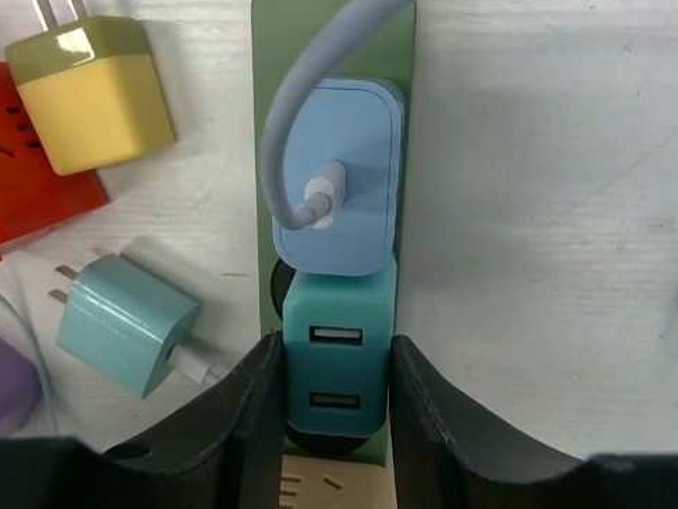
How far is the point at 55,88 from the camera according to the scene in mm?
183

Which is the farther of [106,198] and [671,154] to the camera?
[106,198]

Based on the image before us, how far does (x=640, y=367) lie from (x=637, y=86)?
95mm

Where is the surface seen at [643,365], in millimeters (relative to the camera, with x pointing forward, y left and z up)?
(190, -107, -39)

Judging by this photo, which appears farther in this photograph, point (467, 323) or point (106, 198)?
point (106, 198)

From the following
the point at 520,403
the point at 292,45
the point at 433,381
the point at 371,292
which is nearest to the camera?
the point at 433,381

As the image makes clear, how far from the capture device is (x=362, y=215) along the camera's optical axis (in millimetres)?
120

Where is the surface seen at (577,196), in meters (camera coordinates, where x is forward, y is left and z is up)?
(0.179, -0.077, 0.019)

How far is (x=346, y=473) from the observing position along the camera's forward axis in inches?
7.24

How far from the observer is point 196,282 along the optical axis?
225 mm

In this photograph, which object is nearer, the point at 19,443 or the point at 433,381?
the point at 19,443

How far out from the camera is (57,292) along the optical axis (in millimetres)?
233

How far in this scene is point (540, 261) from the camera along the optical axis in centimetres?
18.8

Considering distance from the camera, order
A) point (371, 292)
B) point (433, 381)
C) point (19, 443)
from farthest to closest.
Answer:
point (371, 292) > point (433, 381) > point (19, 443)

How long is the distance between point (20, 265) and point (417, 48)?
0.193 metres

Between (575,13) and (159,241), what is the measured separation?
0.546 ft

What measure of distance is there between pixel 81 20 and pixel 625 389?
0.220 metres

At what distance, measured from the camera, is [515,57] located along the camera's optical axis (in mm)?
171

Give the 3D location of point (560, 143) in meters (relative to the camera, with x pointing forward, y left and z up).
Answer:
(0.175, -0.070, 0.035)

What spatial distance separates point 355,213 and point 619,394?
0.137 meters

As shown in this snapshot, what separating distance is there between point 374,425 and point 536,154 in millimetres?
101

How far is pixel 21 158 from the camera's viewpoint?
18.8 cm

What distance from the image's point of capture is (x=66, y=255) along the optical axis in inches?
9.34
